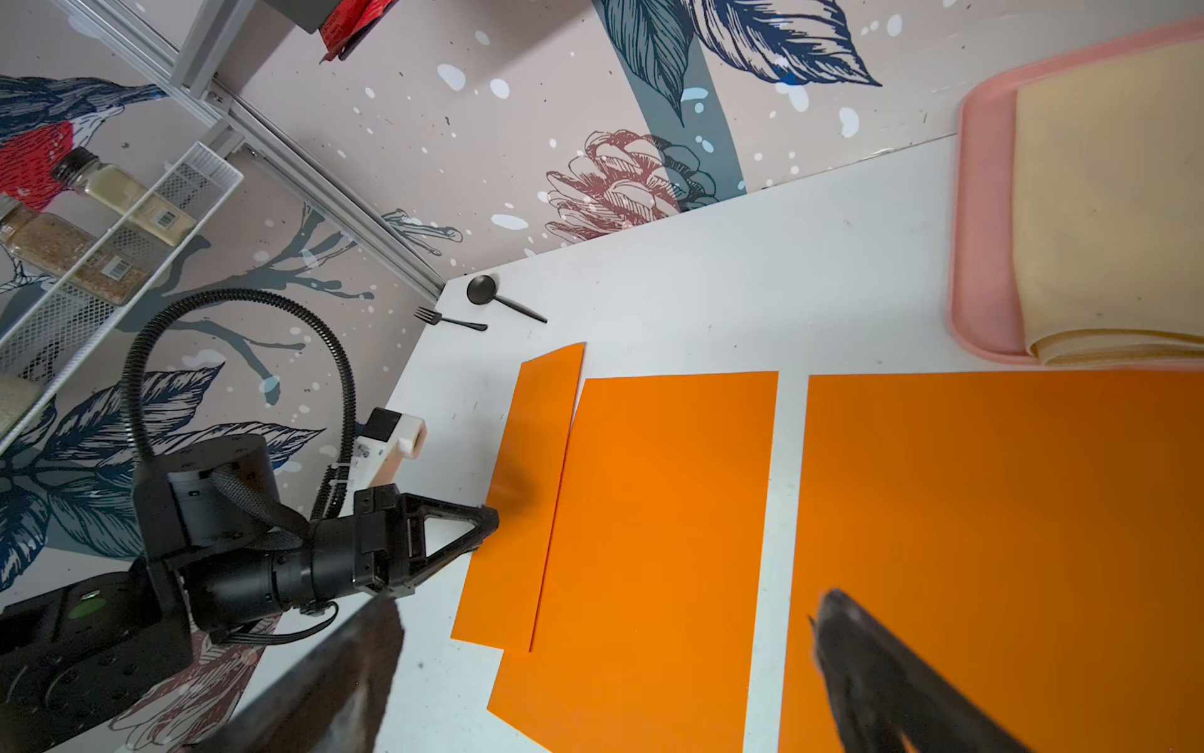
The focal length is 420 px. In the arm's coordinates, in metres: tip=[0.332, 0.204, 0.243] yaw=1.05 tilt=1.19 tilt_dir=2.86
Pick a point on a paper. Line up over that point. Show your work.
Paper: pixel (633, 672)
Spot straight below the gripper: (800, 683)
Error right in the picture ~ -0.113 m
Error up in the picture ~ 0.009 m
Picture right, in the arm's axes = (cos(yaw), sin(yaw)) = (cos(1.05), sin(1.05)) = (0.498, 0.867)
Picture up, in the arm's axes = (-sin(yaw), cos(yaw)) = (-0.867, 0.498)
Move = error right * picture right + error up * picture up = -0.113 * (0.498, 0.867) + 0.009 * (-0.867, 0.498) = (-0.064, -0.093) m
New position = tip + move = (0.332, 0.204) + (-0.064, -0.093) = (0.268, 0.111) m
Distance to move = sqrt((-0.064)**2 + (-0.093)**2) = 0.113 m
Lined up before the move (within 0.02 m)? 0.113 >= 0.02, so no
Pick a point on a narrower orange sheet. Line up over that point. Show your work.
Narrower orange sheet: pixel (495, 618)
Spot straight below the gripper: (800, 683)
Error right in the picture ~ -0.256 m
Error up in the picture ~ 0.051 m
Picture right, in the arm's axes = (cos(yaw), sin(yaw)) = (cos(1.05), sin(1.05)) = (0.498, 0.867)
Picture up, in the arm's axes = (-sin(yaw), cos(yaw)) = (-0.867, 0.498)
Move = error right * picture right + error up * picture up = -0.256 * (0.498, 0.867) + 0.051 * (-0.867, 0.498) = (-0.172, -0.197) m
New position = tip + move = (0.332, 0.204) + (-0.172, -0.197) = (0.160, 0.007) m
Distance to move = sqrt((-0.172)**2 + (-0.197)**2) = 0.262 m
Lined up before the move (within 0.02 m)? 0.262 >= 0.02, so no
